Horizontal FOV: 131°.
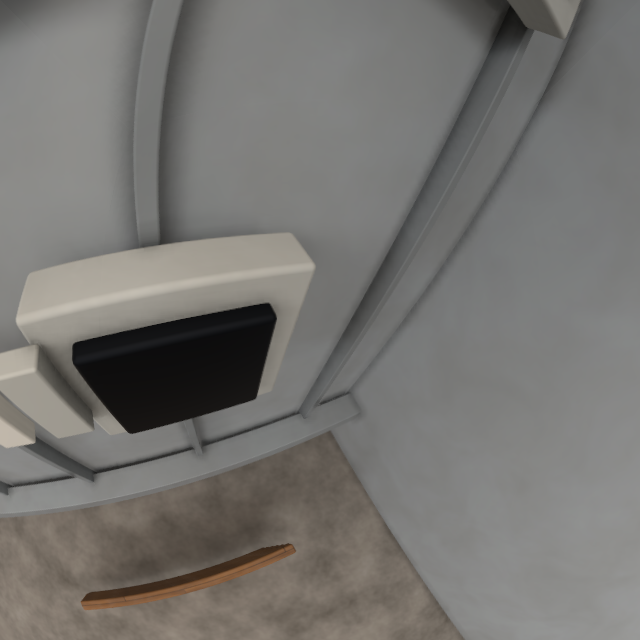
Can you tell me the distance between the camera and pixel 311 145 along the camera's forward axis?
0.38m

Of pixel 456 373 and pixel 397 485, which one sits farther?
pixel 397 485

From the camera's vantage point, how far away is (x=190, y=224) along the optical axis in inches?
15.08

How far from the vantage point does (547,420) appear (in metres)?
0.65

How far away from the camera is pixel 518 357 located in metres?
0.73

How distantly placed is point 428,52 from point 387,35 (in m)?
0.09

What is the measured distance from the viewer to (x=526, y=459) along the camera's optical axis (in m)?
0.71

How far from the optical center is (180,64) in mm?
197

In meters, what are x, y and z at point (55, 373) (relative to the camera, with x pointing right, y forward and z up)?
(-0.338, 0.241, -0.068)

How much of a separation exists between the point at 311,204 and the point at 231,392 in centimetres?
36.4

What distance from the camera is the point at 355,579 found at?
3.919 ft

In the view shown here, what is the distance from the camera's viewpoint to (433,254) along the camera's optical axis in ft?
2.73

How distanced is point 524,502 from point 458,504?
35.2 cm

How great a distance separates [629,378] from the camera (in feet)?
1.35

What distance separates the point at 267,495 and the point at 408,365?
1155 millimetres

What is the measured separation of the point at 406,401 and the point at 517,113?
3.886 feet

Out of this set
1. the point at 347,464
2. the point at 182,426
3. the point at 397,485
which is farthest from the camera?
the point at 347,464

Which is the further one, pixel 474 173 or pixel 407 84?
pixel 474 173

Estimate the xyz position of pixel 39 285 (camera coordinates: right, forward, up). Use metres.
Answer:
(-0.331, 0.211, 0.041)

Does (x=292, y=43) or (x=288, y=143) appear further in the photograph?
(x=288, y=143)

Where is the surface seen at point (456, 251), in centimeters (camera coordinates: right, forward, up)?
(46.6, 86.3, 23.4)

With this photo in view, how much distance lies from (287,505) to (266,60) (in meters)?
1.89

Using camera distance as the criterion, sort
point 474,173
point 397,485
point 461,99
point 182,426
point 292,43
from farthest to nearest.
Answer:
point 397,485 > point 182,426 > point 474,173 > point 461,99 > point 292,43
